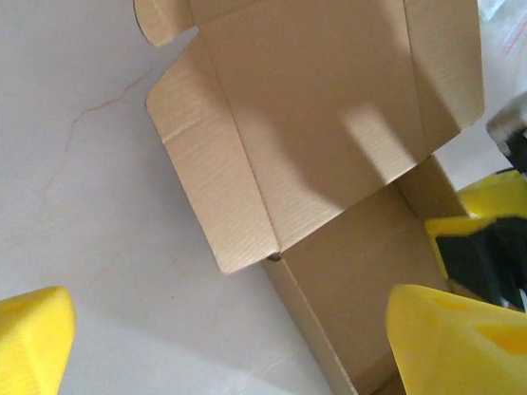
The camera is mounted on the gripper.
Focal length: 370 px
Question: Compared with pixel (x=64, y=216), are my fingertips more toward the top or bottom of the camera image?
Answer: Bottom.

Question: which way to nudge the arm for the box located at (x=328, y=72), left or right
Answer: Right.

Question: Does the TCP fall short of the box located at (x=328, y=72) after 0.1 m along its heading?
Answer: Yes.

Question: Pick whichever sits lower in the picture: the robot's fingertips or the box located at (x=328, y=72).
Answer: The robot's fingertips.

